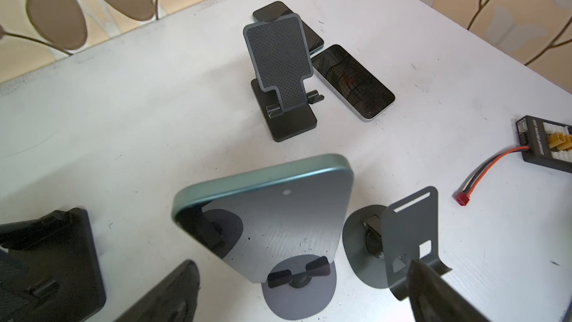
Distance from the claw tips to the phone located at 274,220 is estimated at 0.9 in.
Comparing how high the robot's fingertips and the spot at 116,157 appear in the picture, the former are lower.
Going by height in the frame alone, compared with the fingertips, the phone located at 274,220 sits higher.
